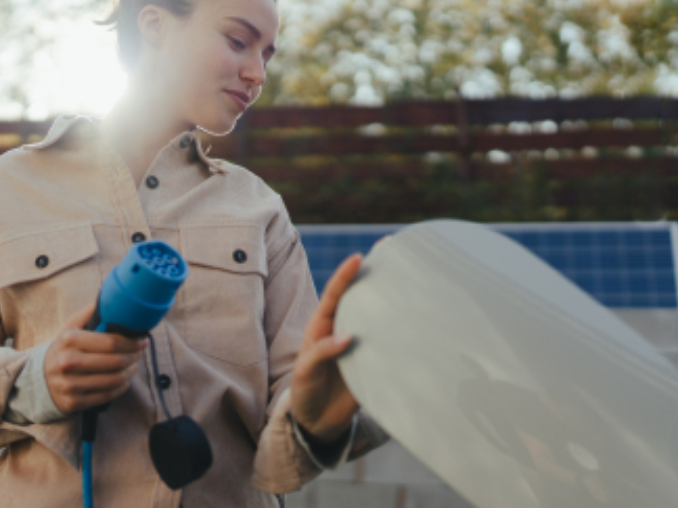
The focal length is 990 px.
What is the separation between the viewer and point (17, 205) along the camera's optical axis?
1384mm

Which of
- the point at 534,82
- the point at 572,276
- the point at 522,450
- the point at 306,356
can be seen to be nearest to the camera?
the point at 522,450

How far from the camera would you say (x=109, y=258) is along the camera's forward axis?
1.36m

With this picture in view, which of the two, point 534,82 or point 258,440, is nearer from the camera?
point 258,440

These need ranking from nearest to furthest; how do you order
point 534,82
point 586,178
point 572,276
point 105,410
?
point 105,410
point 572,276
point 586,178
point 534,82

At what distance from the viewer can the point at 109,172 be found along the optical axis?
1434 mm

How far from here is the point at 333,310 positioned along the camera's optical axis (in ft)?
3.32

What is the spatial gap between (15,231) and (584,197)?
6653 millimetres

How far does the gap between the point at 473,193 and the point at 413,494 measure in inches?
121

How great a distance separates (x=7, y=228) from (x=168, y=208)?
0.76ft

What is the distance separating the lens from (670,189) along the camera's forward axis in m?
7.35

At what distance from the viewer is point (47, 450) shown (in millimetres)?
1298

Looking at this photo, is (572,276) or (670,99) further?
(670,99)

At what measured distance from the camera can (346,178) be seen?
768 centimetres

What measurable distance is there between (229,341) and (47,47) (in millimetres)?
13538

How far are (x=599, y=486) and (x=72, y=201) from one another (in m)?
0.89

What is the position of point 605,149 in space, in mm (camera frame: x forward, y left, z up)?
(7754, -2030, 802)

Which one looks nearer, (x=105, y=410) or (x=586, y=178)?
(x=105, y=410)

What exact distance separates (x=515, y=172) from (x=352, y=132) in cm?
133

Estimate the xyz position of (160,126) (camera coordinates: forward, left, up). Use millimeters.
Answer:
(1501, 276, 197)

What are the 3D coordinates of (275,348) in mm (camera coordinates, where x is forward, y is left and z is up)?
(1440, 94, -137)

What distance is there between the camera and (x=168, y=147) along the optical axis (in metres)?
1.50

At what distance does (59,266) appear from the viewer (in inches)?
52.5
